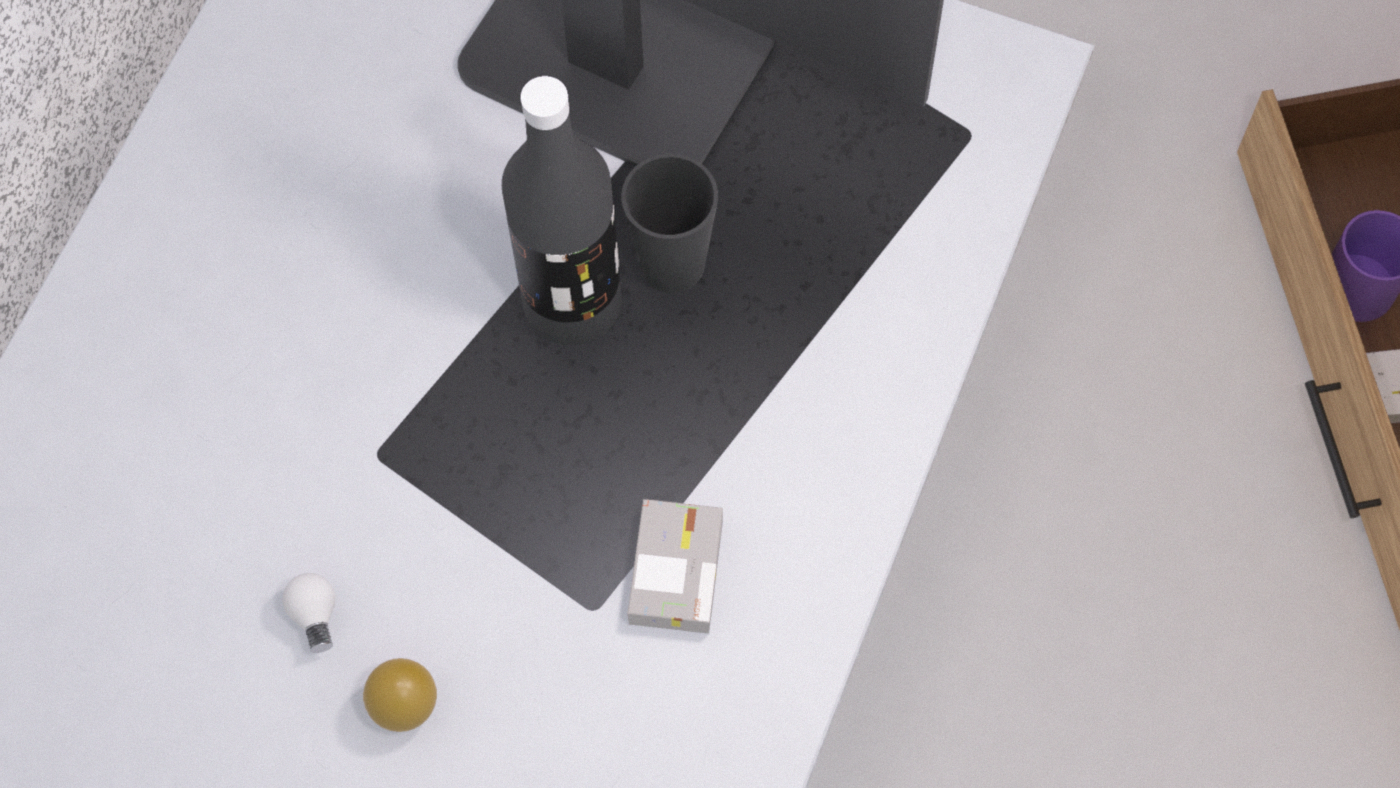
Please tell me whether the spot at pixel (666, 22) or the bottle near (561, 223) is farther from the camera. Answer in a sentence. Of the spot at pixel (666, 22) and the bottle near (561, 223), the one farther from the camera is the spot at pixel (666, 22).
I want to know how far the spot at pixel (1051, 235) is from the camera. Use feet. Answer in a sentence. The spot at pixel (1051, 235) has a depth from the camera of 8.3 feet.
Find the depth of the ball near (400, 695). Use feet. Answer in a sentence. The estimated depth of the ball near (400, 695) from the camera is 5.2 feet.
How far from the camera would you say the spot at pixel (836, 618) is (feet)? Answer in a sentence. Judging by eye, the spot at pixel (836, 618) is 5.4 feet from the camera.
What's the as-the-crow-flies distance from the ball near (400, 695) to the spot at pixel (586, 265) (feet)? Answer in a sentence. Going straight from the ball near (400, 695) to the spot at pixel (586, 265) covers 1.1 feet.
